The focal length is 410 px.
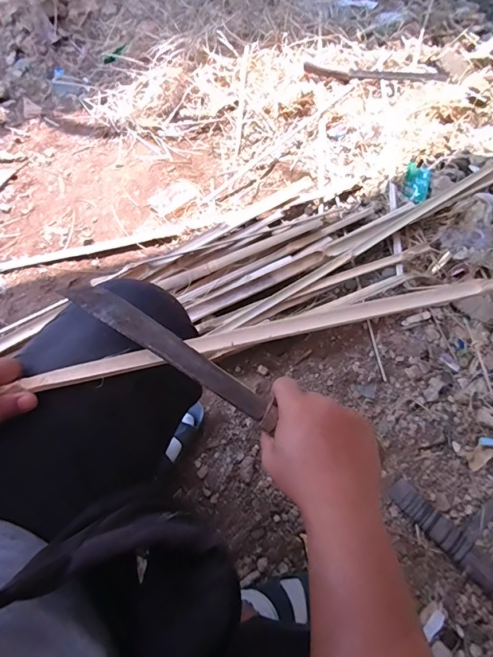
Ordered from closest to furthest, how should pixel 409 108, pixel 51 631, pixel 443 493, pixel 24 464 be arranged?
pixel 51 631
pixel 24 464
pixel 443 493
pixel 409 108

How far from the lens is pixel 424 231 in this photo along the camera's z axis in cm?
95.3

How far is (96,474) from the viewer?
375 mm

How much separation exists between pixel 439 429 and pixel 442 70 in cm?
99.0

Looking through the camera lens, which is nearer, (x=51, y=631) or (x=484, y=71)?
(x=51, y=631)

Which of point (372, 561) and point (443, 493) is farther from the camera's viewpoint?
point (443, 493)

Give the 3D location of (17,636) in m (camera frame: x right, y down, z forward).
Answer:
(-0.143, 0.193, 0.254)

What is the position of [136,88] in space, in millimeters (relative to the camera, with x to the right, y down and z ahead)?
(-307, -673, 1135)

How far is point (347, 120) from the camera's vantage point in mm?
1083

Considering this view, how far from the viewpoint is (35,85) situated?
1.191 metres

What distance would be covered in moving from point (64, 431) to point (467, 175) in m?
1.044

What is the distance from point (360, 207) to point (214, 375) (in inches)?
30.74

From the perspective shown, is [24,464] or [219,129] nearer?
[24,464]

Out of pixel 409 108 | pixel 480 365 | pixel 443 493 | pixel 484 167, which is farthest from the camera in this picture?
pixel 409 108

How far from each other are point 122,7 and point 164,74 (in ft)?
1.416

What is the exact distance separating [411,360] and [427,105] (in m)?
0.706

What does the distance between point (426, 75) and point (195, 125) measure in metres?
0.656

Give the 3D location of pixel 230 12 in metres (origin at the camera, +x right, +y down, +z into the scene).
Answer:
(-0.050, -0.976, 1.251)

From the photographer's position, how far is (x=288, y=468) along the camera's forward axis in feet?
1.105

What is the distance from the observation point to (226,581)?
0.310m

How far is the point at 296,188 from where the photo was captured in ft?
3.299

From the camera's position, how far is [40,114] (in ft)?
3.744

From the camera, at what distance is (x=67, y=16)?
131.0cm
